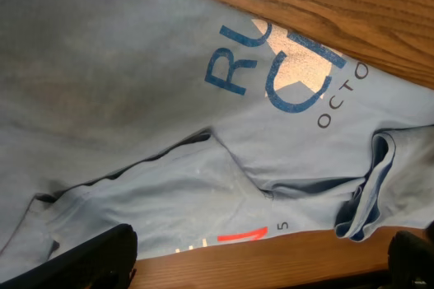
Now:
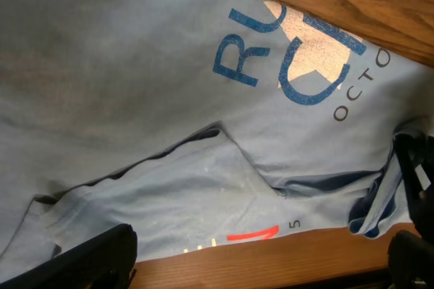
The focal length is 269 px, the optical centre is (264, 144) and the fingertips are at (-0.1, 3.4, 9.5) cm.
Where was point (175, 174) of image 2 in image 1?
[169, 175]
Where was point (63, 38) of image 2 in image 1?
[68, 48]
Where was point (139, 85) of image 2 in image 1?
[137, 92]
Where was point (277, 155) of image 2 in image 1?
[264, 159]
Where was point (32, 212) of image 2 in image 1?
[33, 209]
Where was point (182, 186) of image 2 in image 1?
[175, 187]
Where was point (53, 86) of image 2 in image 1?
[58, 93]
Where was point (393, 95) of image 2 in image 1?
[372, 104]
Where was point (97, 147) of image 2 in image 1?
[96, 149]
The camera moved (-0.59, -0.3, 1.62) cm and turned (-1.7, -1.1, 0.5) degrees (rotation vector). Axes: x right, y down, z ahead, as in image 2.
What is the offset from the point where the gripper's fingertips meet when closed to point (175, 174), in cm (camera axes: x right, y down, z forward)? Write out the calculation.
In image 1: (169, 175)
Lens distortion: small
Without the rotation = (169, 175) rotated by (1.7, 1.1, -0.5) degrees = (175, 168)
Disparity in y = 168 - 174 = -6 px, too small to triangulate
Estimated depth ~ 21.5 cm
Right of the camera = (x - centre x) * depth / focal length = (175 - 264) * 21.5 / 269 = -7.1 cm
Down from the camera = (y - centre y) * depth / focal length = (174 - 144) * 21.5 / 269 = 2.4 cm
Offset = (right, down, depth) - fingertips = (-7.1, 2.4, 21.5) - (-0.1, 3.4, 9.5) = (-7.0, -1.0, 12.0) cm
Between the fingers? no
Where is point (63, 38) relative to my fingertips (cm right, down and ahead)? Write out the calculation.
In image 1: (68, 48)
Lens distortion: small
Without the rotation = (68, 48) rotated by (1.7, 1.1, -0.5) degrees = (73, 42)
Disparity in x = 73 - 63 = 10 px
Pixels from centre = 73 - 264 = -191 px
Depth = (focal length * move right - pixels from centre * move ahead) / disparity = (269 * (-0.59) - (-191) * 1.62) / 10 = (-158.71 - (-309.42)) / 10 = 150.71 / 10 = 15.1 cm
Right of the camera ~ -11.5 cm
Down from the camera ~ -6.0 cm
Offset = (right, down, depth) - fingertips = (-11.5, -6.0, 15.1) - (-0.1, 3.4, 9.5) = (-11.4, -9.4, 5.6) cm
Between the fingers? no
